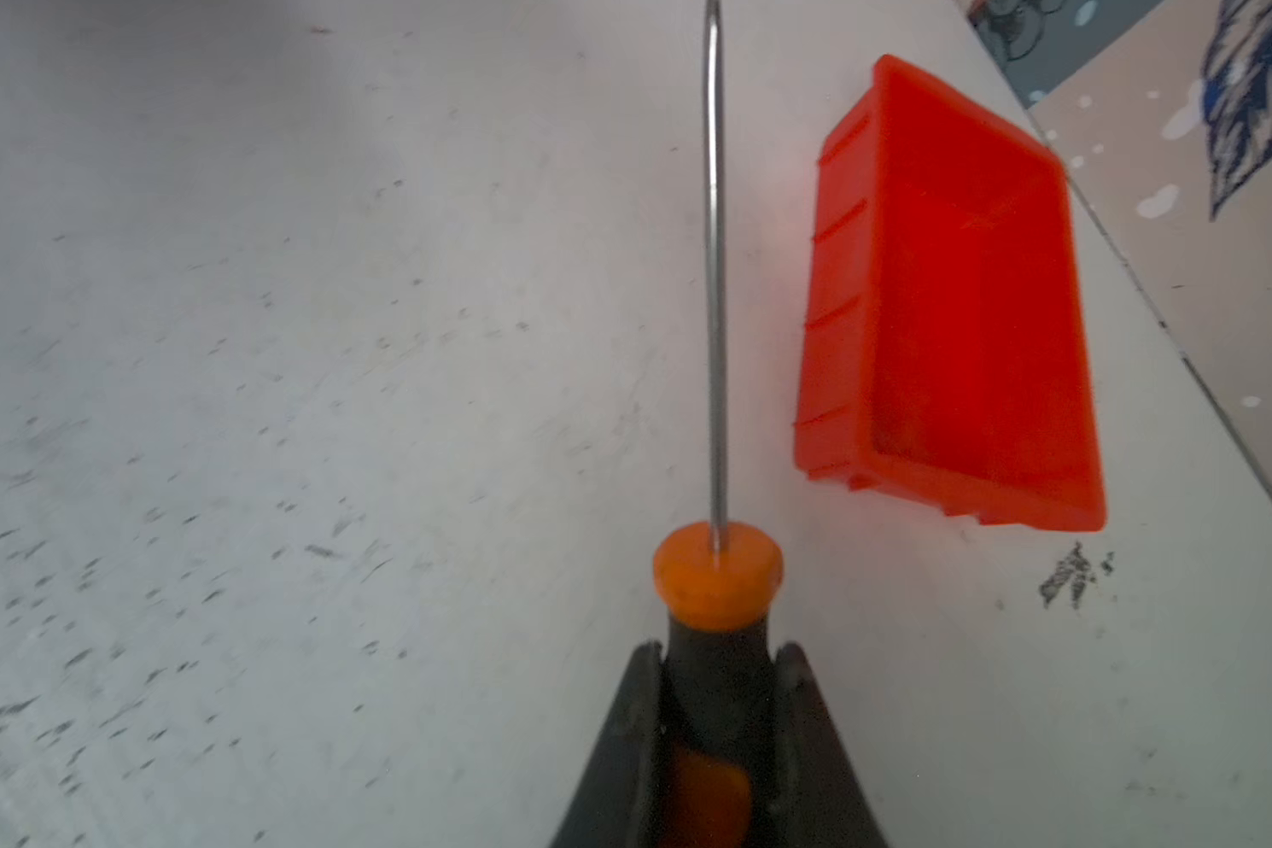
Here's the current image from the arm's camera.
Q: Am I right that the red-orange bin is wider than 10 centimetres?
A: yep
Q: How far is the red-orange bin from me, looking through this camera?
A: about 31.8 centimetres
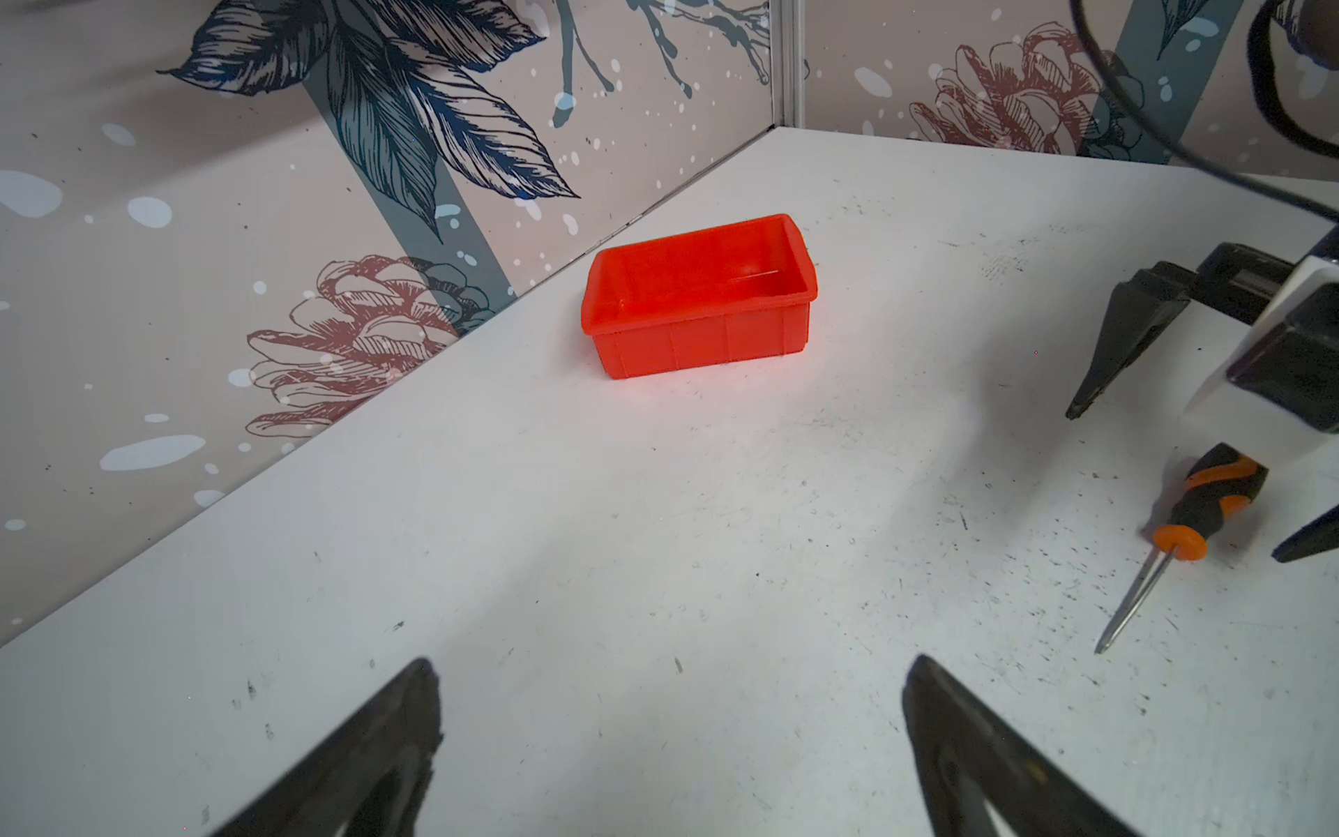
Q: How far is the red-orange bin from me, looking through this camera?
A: about 49.7 centimetres
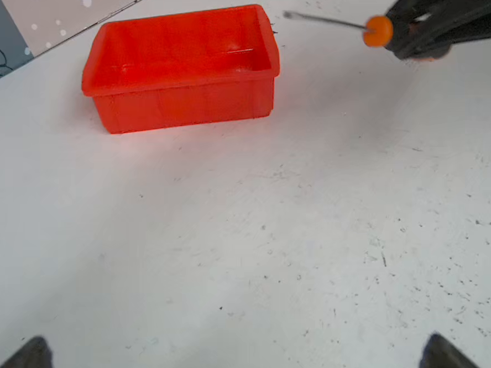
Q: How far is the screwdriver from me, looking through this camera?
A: about 23.3 centimetres
